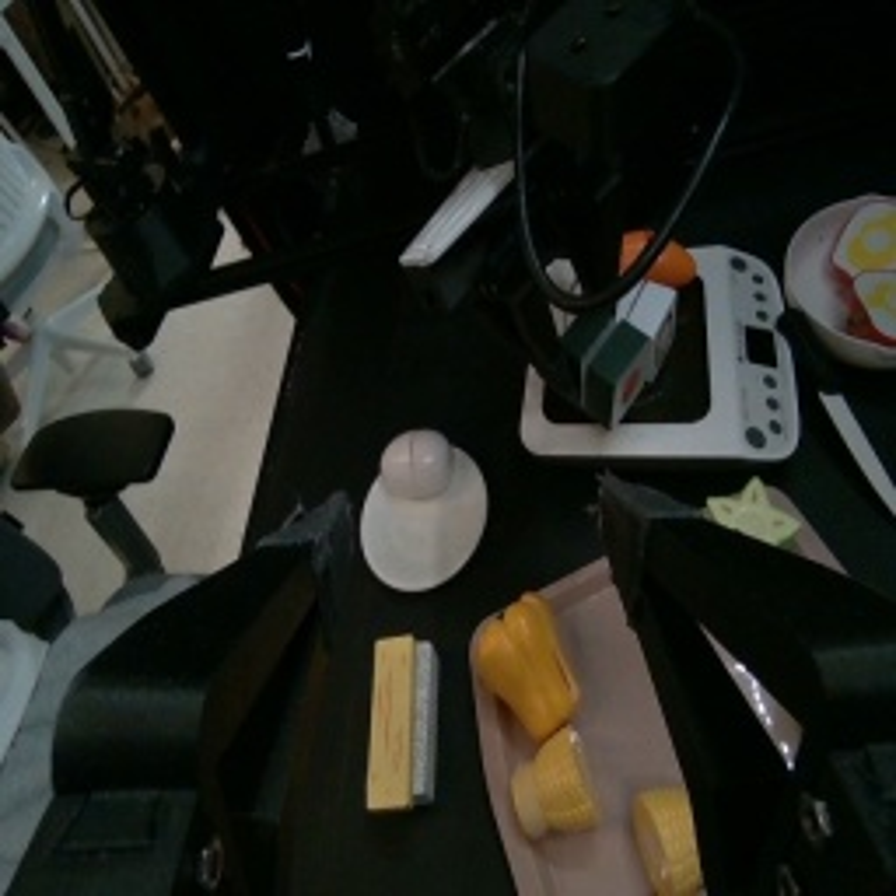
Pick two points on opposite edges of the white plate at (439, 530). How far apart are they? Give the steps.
True size: about 9.4 cm
Opposite edges: (366, 549), (483, 503)
Size in pixels = sqrt((483 - 366)^2 + (549 - 503)^2) = 126 px
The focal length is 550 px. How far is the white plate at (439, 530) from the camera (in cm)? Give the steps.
Depth = focal length * true size / size in pixels = 550 * 9.4 / 126 = 41.0 cm
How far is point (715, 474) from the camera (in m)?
0.384
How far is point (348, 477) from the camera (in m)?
0.474
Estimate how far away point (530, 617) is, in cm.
32.7
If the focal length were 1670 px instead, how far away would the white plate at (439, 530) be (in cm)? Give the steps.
Depth = focal length * true size / size in pixels = 1670 * 9.4 / 126 = 124.6 cm
